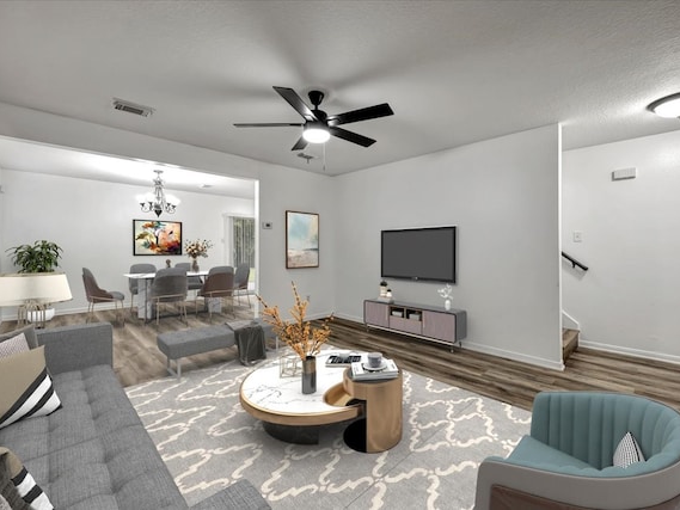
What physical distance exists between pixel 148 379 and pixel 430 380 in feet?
9.18

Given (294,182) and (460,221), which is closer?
(460,221)

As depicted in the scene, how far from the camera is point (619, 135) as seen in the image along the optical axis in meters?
3.72

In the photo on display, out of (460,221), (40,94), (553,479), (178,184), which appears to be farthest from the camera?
(178,184)

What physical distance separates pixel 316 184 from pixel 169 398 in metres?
4.00

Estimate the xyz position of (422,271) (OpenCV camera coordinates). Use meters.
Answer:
(1.19, 0.24, 4.63)

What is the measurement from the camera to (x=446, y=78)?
2.53 metres

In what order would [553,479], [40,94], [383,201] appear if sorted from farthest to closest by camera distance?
[383,201], [40,94], [553,479]

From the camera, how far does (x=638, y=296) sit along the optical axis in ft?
12.4

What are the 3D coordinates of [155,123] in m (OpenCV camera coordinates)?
(-1.97, -1.41, 3.43)

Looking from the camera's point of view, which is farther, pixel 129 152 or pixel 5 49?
pixel 129 152

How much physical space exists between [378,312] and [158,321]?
12.1 ft

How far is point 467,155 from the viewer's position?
4.13m

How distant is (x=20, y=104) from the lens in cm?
297

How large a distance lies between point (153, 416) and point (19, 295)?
4.12ft

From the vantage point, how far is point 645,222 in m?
3.73

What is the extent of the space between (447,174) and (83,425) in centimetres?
434

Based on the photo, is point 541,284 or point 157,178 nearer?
point 541,284

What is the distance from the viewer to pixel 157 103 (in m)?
2.96

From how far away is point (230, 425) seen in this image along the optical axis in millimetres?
2370

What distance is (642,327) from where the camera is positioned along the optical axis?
12.4 feet

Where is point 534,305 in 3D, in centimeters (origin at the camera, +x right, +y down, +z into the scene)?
(218, 56, 361)

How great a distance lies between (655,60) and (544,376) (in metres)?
2.79
